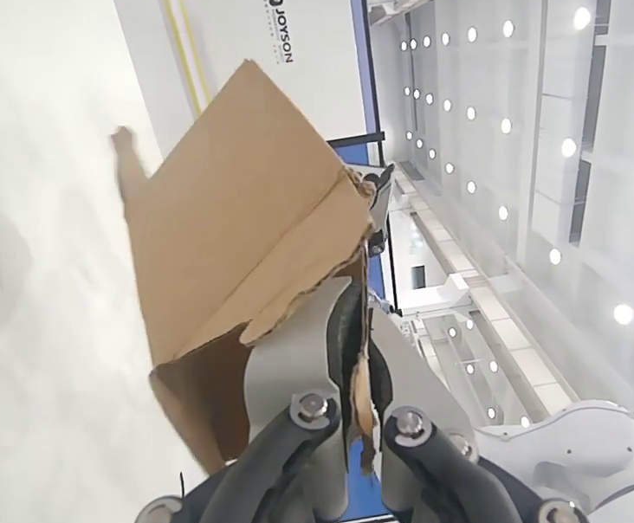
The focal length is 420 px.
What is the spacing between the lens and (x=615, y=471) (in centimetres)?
44.0

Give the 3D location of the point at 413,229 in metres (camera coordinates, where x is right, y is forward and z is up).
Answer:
(1.787, 7.687, 0.604)

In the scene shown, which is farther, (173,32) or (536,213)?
(536,213)

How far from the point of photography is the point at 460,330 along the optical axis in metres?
6.795

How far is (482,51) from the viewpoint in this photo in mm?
6610

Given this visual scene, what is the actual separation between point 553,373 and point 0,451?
628.6cm

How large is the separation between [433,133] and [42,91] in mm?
8609

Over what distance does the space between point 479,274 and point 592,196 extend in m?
2.657

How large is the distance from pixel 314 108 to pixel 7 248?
2840 mm

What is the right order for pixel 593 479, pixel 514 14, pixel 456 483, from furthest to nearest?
pixel 514 14 → pixel 593 479 → pixel 456 483

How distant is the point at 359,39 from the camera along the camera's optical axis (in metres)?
2.819

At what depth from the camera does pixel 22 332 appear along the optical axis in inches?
11.53

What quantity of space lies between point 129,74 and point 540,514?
598mm

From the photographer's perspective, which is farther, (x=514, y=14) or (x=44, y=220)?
(x=514, y=14)

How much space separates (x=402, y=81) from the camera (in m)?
7.975

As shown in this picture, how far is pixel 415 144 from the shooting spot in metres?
8.402

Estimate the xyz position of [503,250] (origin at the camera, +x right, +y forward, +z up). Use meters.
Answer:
(3.193, 6.882, 0.207)

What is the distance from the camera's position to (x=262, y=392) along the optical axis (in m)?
0.100

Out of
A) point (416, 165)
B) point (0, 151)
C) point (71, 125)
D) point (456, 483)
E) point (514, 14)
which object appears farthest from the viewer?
point (416, 165)

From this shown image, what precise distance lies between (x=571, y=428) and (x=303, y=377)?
1.781ft

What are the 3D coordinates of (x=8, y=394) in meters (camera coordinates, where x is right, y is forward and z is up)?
(-0.198, 0.270, -0.085)

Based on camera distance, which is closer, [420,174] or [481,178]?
[481,178]

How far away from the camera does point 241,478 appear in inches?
2.89
